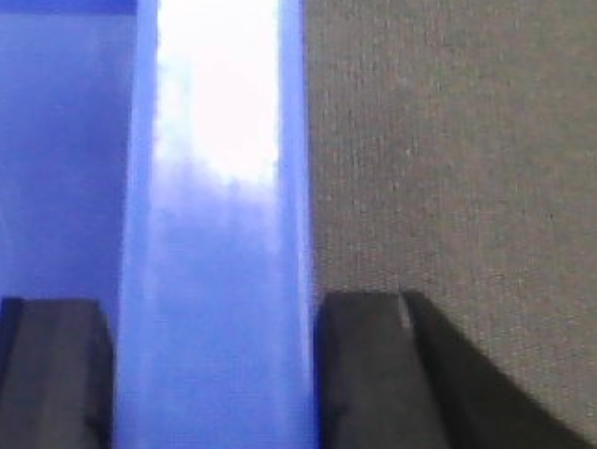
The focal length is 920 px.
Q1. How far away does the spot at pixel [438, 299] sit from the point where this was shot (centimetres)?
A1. 34.9

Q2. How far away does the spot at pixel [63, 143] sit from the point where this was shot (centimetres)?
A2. 29.5

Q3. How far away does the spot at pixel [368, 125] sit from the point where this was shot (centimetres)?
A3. 36.9

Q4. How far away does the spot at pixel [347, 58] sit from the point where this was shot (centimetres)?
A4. 37.9

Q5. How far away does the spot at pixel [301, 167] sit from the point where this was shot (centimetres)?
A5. 11.6

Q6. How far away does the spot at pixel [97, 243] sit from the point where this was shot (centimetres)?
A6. 29.0

